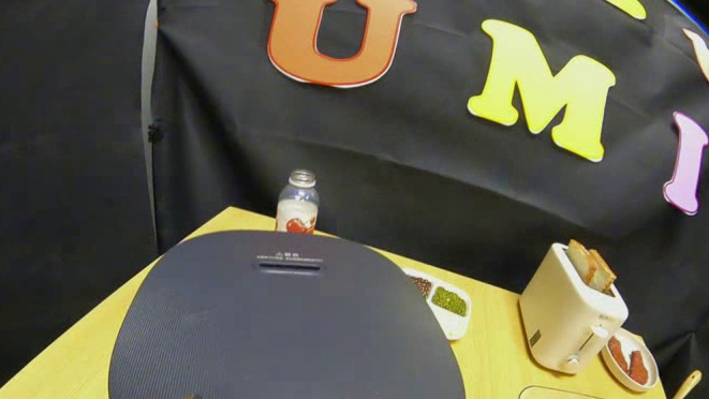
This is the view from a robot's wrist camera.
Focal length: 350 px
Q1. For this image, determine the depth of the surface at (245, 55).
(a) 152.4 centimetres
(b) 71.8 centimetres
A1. (b)

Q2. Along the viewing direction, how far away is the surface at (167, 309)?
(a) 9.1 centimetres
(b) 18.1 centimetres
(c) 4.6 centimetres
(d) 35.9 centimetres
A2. (b)

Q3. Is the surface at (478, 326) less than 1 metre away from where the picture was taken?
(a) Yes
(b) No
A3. (a)

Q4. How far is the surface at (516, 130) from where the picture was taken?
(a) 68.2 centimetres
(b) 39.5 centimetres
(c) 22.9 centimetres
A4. (a)

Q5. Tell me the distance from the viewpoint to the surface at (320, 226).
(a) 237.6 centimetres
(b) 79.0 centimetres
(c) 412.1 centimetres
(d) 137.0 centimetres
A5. (b)

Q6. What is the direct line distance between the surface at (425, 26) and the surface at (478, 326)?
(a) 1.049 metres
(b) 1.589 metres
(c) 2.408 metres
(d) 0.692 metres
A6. (d)

